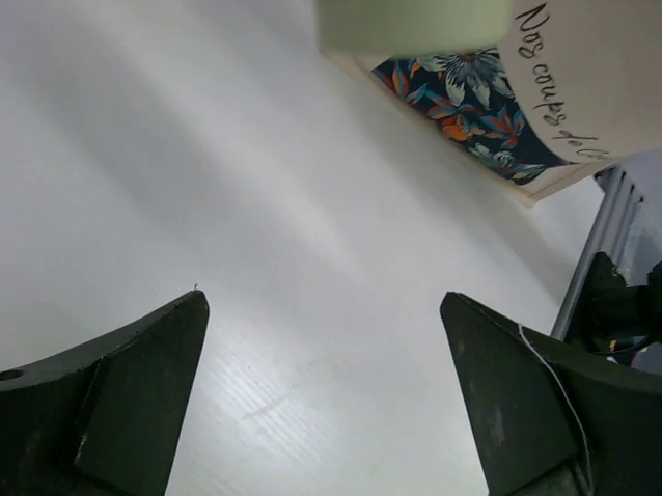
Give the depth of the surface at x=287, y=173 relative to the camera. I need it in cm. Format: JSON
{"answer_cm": 36.6}
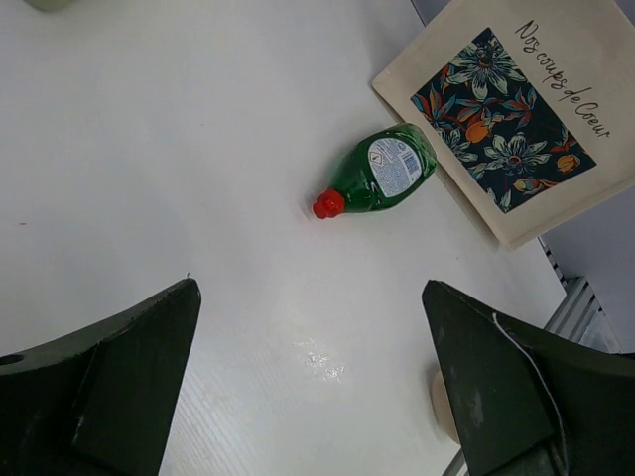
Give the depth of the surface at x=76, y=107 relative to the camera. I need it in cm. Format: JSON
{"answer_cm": 34.0}
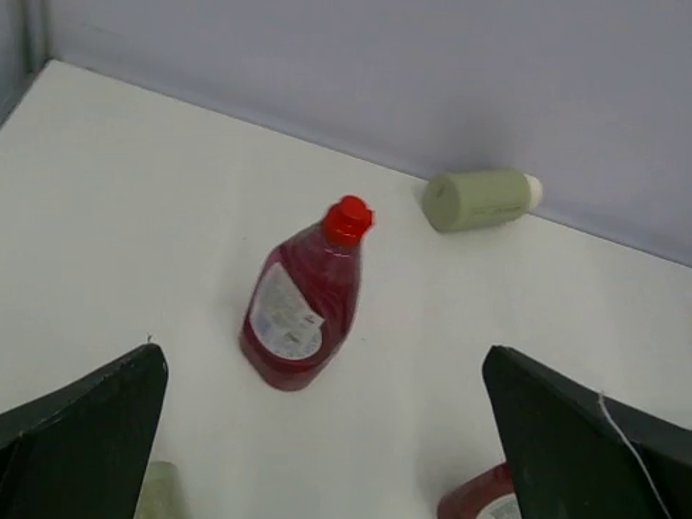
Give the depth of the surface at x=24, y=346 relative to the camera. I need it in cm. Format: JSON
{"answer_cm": 42.9}
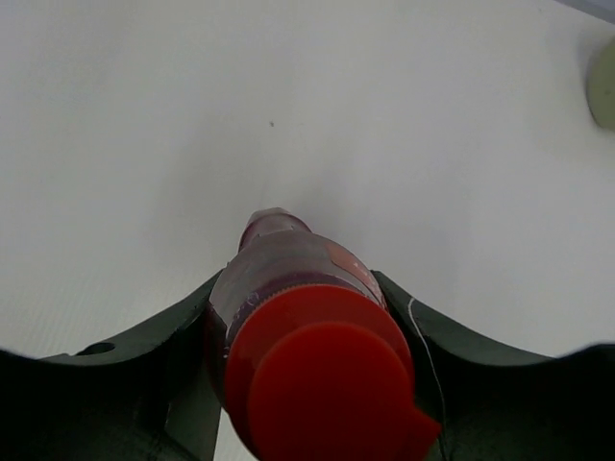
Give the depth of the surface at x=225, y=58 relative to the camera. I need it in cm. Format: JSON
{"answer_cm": 27.1}
